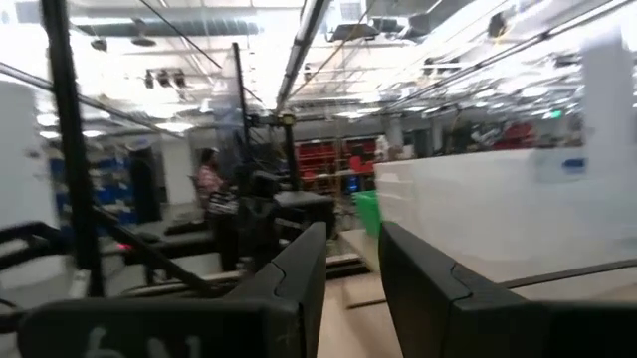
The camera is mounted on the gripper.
Distance of the spot at column 42, row 178 from the lens? -> 323 centimetres
Distance of the green baskets seen at column 365, row 211 from the lens? -> 70 centimetres
Distance of the spot at column 369, row 147 from the lens? -> 504 centimetres
Distance of the spot at column 185, row 49 from the lens? -> 406 centimetres
Distance of the spot at column 4, row 26 from the lens? -> 314 centimetres
